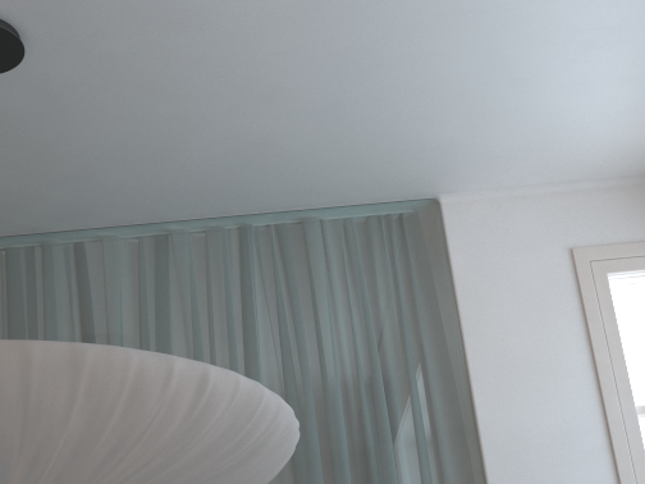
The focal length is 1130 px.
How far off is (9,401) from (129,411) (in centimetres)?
22

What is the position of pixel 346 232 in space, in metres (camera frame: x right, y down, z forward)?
(0.09, -0.03, 4.15)

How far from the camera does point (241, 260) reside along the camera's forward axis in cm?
409

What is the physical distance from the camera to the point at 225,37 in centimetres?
321

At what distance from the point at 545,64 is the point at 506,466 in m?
1.33

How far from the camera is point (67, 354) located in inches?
79.2

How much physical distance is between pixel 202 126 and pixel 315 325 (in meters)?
0.84

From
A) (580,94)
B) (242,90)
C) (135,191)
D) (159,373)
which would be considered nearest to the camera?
(159,373)

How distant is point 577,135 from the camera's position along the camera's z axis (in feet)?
12.9

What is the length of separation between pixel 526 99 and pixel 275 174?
34.8 inches

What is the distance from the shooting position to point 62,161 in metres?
3.70

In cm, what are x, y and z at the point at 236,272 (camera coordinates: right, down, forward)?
(-31, 11, 407)

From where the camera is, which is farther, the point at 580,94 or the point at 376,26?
the point at 580,94

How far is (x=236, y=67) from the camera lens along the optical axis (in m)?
3.34

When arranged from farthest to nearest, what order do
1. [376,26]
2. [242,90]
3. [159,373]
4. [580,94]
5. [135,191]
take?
[135,191] → [580,94] → [242,90] → [376,26] → [159,373]

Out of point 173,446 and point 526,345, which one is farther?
point 526,345

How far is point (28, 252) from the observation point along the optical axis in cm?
409

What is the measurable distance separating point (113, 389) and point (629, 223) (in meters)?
2.64

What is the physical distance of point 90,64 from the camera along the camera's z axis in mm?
3250

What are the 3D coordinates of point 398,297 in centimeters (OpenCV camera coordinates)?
(27, 20, 404)

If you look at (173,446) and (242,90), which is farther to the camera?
(242,90)

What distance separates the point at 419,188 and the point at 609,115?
0.73m

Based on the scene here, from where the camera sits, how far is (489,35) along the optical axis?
131 inches
